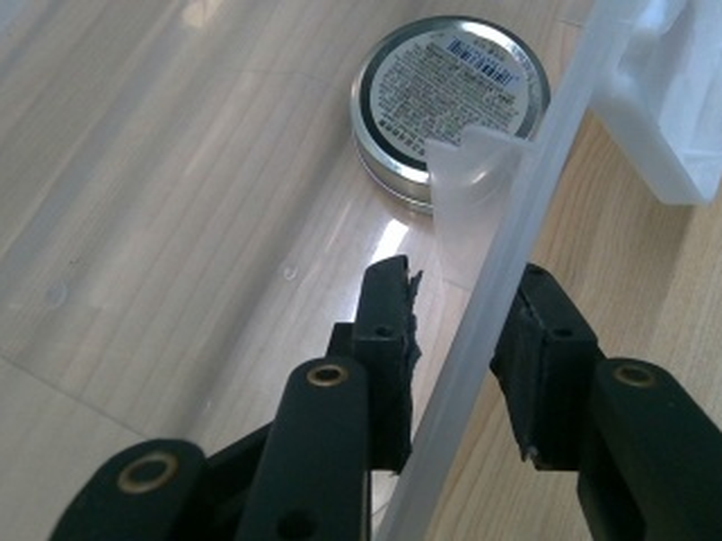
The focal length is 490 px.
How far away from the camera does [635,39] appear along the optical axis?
0.232 ft

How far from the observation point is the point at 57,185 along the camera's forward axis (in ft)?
0.693

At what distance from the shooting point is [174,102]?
214 mm

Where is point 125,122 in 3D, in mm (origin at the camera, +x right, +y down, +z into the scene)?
(-99, -62, 215)

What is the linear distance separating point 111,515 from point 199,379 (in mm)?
128

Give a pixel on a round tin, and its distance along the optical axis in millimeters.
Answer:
(450, 107), 162 millimeters

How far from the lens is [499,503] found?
149mm

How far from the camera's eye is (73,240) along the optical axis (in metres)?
0.203

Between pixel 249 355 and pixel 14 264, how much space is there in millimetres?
105

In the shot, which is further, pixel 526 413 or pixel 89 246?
pixel 89 246

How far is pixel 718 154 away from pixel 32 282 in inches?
9.24

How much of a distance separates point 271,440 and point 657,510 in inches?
1.74

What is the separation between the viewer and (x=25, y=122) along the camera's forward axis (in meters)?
0.224

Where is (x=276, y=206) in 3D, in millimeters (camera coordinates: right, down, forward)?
(-32, -25, 192)

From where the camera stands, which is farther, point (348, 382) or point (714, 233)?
point (714, 233)

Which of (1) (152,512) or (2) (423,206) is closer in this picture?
(1) (152,512)

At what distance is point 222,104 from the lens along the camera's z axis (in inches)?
8.24

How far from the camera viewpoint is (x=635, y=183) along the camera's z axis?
170 millimetres
